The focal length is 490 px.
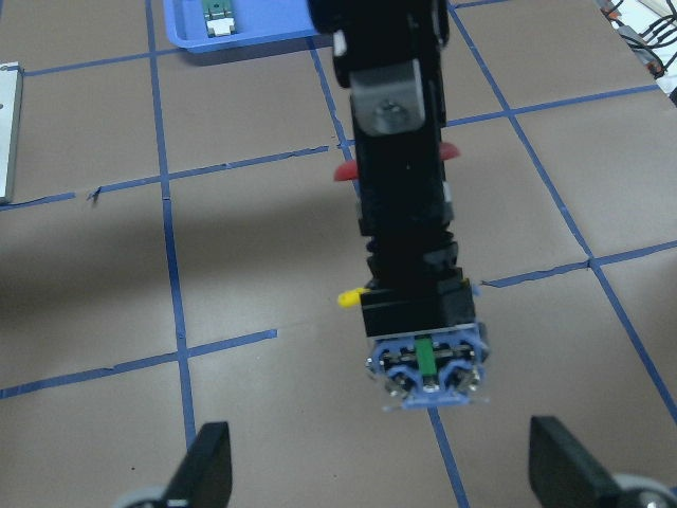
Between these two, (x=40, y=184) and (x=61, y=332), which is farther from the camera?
(x=40, y=184)

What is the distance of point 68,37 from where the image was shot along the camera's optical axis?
2.510 ft

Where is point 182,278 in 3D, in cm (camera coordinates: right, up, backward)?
(-18.1, -2.8, -56.4)

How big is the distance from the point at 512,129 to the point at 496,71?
0.11 meters

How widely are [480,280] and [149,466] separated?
394 millimetres

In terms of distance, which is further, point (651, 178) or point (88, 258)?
point (651, 178)

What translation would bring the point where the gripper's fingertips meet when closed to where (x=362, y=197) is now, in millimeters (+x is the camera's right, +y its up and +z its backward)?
(-1, 86, -86)

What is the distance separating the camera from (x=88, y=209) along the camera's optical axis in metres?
0.61

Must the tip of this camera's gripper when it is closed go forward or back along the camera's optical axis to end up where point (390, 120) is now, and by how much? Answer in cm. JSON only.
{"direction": "forward", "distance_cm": 7.0}

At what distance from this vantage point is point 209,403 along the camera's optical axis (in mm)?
497

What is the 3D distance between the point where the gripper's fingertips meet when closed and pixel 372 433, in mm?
345

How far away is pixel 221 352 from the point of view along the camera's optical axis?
0.52 meters

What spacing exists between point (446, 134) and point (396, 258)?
0.45 metres

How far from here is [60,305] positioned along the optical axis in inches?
21.61

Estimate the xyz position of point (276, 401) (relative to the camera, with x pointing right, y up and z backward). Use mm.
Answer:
(-65, -149, -499)

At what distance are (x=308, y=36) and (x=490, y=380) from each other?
1.868 ft

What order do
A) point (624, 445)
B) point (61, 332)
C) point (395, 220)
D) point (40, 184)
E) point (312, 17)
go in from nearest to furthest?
point (312, 17) < point (395, 220) < point (624, 445) < point (61, 332) < point (40, 184)

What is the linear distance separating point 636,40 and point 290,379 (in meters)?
0.77

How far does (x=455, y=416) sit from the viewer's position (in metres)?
0.49

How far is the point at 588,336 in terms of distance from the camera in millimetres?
530

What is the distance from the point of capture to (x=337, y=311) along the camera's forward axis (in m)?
0.55

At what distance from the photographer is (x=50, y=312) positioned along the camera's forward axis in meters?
0.55

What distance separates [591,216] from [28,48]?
2.786 feet

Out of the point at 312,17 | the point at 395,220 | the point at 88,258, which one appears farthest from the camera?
the point at 88,258

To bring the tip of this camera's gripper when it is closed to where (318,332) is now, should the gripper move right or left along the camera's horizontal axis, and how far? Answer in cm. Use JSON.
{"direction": "left", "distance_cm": 3.5}

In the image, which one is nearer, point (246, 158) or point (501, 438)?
point (501, 438)

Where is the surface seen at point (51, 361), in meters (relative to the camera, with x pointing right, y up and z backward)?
(-0.306, -0.113, -0.518)
